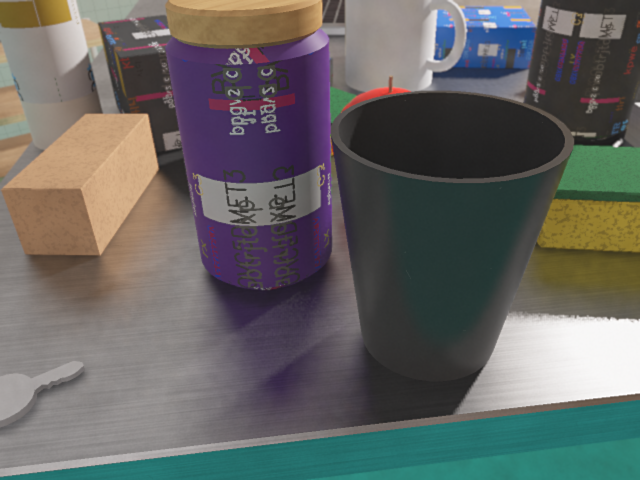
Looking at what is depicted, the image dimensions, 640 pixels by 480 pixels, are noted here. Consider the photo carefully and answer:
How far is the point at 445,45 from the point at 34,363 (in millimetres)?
521

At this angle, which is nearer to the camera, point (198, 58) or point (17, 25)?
point (198, 58)

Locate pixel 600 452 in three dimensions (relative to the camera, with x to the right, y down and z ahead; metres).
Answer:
(0.577, 0.437, 1.170)

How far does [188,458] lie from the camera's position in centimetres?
22.4

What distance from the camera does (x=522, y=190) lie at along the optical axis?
186 mm

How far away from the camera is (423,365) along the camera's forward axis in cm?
24.2

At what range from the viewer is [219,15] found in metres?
0.227

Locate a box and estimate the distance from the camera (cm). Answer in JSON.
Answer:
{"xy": [487, 37], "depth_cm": 60.8}

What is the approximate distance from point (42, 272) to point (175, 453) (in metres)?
0.158

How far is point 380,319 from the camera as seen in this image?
237 millimetres

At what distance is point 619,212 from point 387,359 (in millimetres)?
162

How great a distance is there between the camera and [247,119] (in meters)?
0.246

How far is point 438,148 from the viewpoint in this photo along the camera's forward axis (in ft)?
0.863

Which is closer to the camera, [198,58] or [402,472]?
[198,58]

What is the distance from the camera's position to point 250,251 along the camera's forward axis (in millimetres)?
284

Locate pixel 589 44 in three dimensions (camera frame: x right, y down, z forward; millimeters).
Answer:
(196, -142, 414)

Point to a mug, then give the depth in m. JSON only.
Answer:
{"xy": [397, 42], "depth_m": 0.535}

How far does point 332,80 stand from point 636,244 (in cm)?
35.8

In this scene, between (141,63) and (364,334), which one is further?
(141,63)
